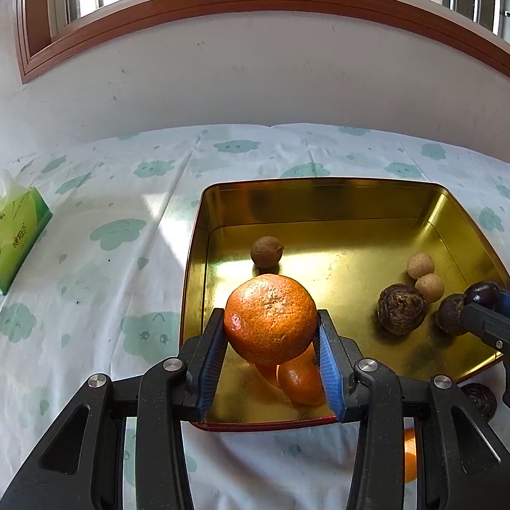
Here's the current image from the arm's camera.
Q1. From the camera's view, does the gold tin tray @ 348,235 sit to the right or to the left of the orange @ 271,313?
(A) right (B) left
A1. A

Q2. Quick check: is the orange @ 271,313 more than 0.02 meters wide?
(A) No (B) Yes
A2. B

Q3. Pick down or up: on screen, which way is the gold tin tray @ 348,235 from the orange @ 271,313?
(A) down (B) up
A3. B

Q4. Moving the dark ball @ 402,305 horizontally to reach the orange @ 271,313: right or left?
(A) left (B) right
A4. A

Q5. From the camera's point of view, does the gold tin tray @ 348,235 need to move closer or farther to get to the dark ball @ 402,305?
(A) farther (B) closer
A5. B

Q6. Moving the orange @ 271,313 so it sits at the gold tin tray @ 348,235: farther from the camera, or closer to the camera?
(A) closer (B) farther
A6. B

